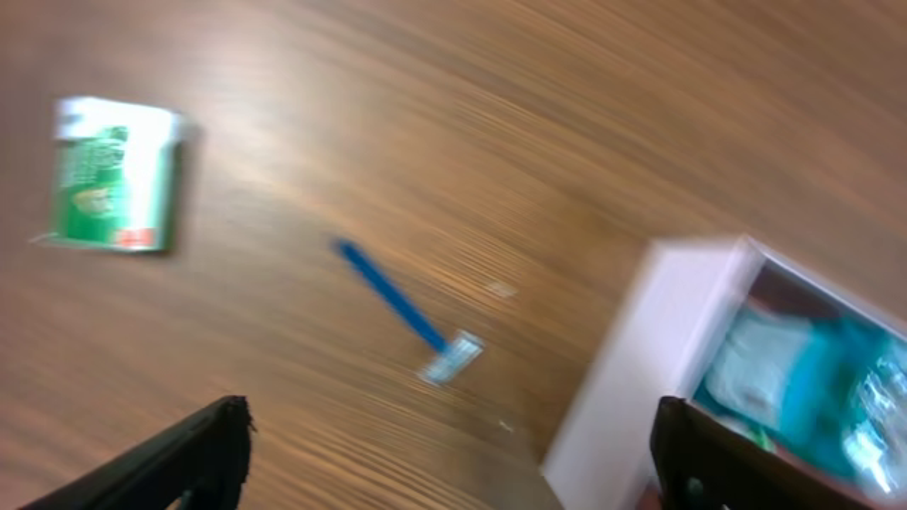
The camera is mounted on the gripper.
The box @ x=118, y=136 — depth in centimeters? Round it. Digits only.
Answer:
27
wrist cam says up or down from the gripper's centerline for the box @ x=118, y=136?
Answer:
up
Which way must you shift to be aligned with the box @ x=118, y=136: left or right?
Answer:
left
